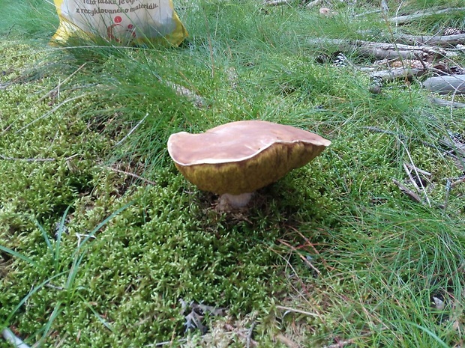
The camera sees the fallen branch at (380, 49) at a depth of 103.4 centimeters.
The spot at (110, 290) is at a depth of 47.8 centimeters.
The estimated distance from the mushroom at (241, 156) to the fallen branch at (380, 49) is 74.4 centimeters.
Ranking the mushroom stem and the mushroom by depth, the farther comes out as the mushroom stem.
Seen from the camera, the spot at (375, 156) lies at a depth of 65.7 centimeters.
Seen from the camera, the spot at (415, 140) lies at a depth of 70.1 centimeters.
